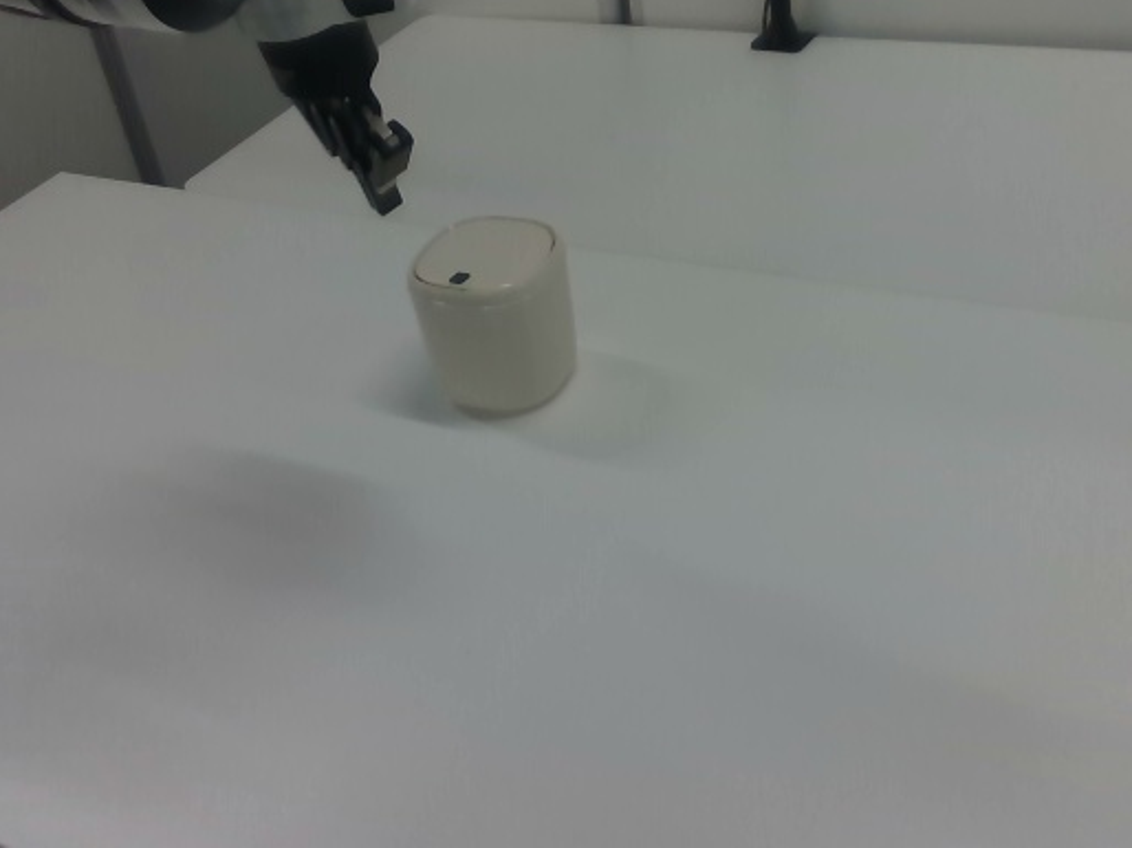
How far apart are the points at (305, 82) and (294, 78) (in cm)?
0.8
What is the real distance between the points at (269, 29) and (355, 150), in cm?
12.5
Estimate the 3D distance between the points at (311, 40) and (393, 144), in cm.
9.0
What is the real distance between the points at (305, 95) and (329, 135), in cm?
6.6
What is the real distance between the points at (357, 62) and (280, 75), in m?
0.053
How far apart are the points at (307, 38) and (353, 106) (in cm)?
5.7
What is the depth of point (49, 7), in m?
0.795
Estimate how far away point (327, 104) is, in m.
0.955
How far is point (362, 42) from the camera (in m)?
0.911
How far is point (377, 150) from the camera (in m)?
0.928
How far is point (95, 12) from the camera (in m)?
0.777
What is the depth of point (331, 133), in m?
0.977
